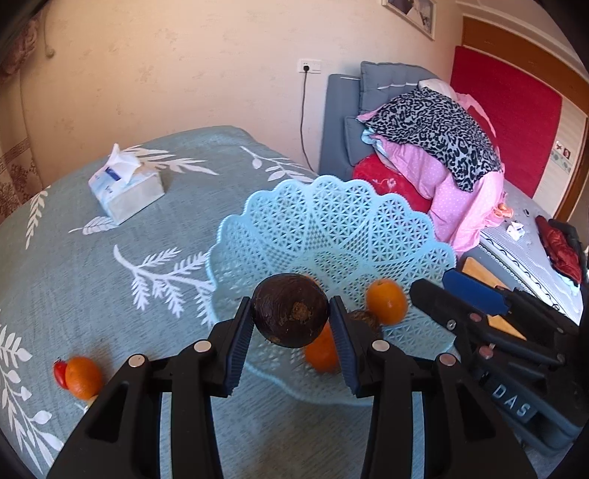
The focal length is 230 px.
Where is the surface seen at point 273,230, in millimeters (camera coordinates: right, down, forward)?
(-22, -9, 232)

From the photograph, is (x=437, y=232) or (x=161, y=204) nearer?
(x=161, y=204)

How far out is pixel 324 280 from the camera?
21.7 centimetres

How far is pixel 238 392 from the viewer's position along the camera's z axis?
0.141 meters

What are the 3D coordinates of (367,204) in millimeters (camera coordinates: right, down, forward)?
(81, -39, 244)

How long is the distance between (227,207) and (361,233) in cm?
17.1

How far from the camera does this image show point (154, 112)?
77.0 cm

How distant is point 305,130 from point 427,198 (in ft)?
2.830

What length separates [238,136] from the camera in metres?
0.456

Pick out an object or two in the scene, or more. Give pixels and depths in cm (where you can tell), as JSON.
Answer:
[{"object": "light-blue lattice basket", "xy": [331, 229], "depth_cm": 25.2}, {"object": "small red fruit", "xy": [59, 372]}, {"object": "dark brown round fruit", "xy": [290, 310], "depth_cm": 10.6}, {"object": "orange", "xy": [82, 377]}]

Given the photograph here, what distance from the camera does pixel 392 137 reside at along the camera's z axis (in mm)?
1160

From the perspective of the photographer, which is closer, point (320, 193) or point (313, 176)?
point (320, 193)

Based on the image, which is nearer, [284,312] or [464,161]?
[284,312]

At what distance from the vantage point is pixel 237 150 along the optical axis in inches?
16.50

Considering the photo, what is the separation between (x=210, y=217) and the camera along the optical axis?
0.274 m

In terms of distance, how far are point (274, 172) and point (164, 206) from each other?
0.593 ft

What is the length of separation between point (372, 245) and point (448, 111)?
4.528 ft

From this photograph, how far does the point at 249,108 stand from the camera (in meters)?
1.067
